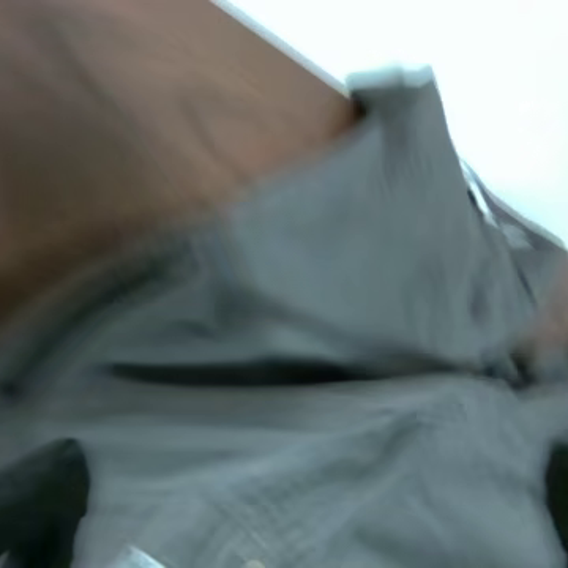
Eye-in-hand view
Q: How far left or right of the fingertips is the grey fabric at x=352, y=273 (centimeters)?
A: 2.4cm to the right
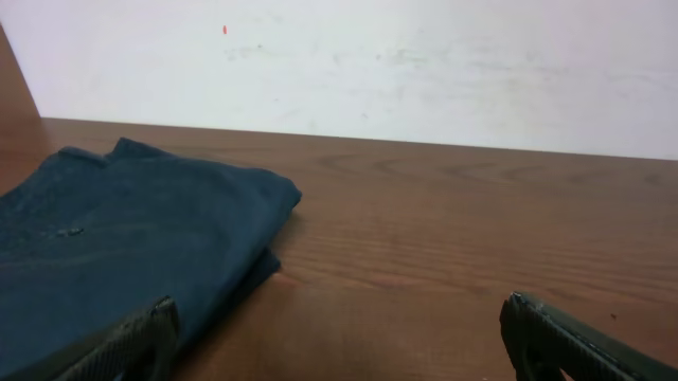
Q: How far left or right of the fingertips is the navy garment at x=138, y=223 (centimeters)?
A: 15.6cm to the left
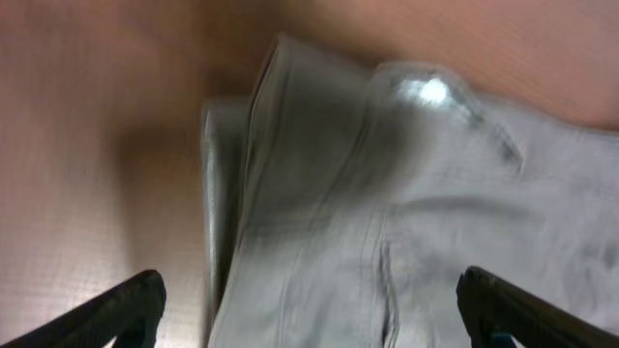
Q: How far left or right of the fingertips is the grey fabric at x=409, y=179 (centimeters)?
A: 6.9cm to the right
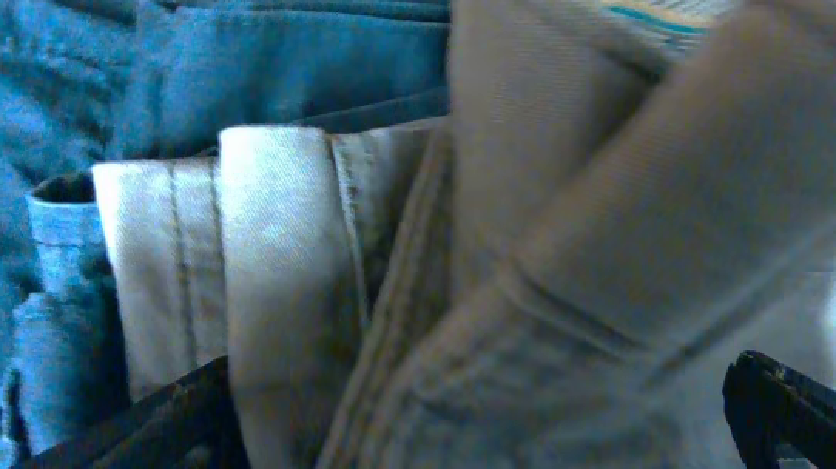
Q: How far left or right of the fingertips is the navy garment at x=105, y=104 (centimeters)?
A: 9.5cm to the left
